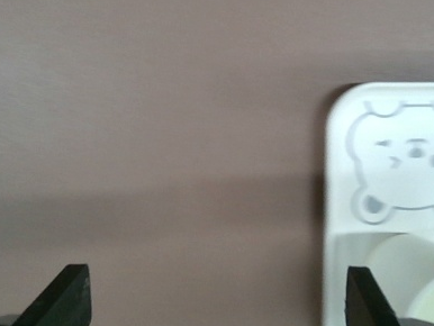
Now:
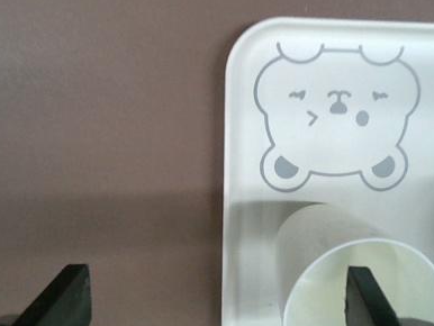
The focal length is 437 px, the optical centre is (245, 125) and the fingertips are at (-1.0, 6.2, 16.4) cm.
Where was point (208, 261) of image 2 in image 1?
[309, 284]
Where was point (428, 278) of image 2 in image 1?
out of view
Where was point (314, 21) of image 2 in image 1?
[398, 84]
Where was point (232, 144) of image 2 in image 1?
[330, 186]
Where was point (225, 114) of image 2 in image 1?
[325, 161]
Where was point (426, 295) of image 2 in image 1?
out of view
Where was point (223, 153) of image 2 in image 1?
[322, 194]
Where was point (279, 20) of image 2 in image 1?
[370, 85]
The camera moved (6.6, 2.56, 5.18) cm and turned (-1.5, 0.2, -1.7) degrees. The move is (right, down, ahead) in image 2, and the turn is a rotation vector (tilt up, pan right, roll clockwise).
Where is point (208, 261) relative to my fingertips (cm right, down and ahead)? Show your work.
Match in image 1: (309, 284)
Lens distortion: small
Corrected for the turn = (309, 284) rotated by (1.5, -0.2, 1.7) degrees = (302, 273)
Disparity in x = 302 - 208 = 94 px
Pixels from centre = 302 - 245 = 57 px
Depth = (focal length × move right - pixels from centre × move ahead) / disparity = (437 × 6.6 - 57 × 5.18) / 94 = (2884.2 - 295.26) / 94 = 2588.94 / 94 = 27.5 cm
Right of the camera = (x - centre x) × depth / focal length = (208 - 245) × 27.5 / 437 = -2.3 cm
Down from the camera = (y - centre y) × depth / focal length = (261 - 125) × 27.5 / 437 = 8.6 cm
Offset = (right, down, depth) - fingertips = (-2.3, 8.6, 27.5) - (-1.0, 6.2, 16.4) = (-1.3, 2.4, 11.1) cm
If I closed now, would that point be between the fingertips? no
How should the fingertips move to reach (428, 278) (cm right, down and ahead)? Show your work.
Match in image 1: out of view, so can't triangulate
Depth by eye ≈ 20.0 cm
Right of the camera ≈ 8.5 cm
Down from the camera ≈ 7.1 cm
Offset = (right, down, depth) - fingertips = (8.5, 7.1, 20.0) - (-1.0, 6.2, 16.4) = (9.5, 0.9, 3.6) cm
If I closed now, would that point be between the fingertips? no
